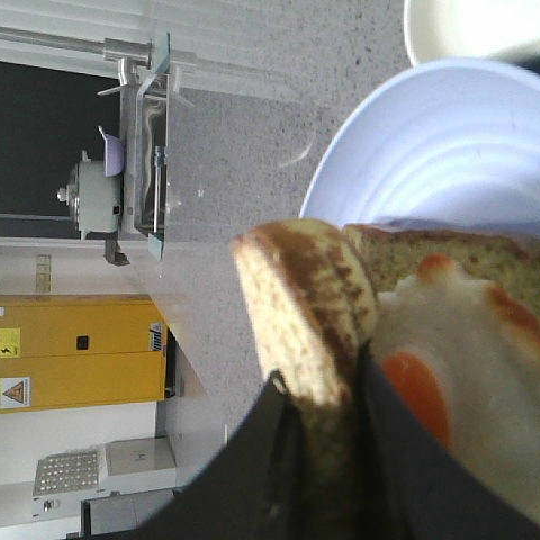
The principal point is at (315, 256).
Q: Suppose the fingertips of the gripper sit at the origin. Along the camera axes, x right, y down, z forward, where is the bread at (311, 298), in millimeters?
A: -4, -25, -18
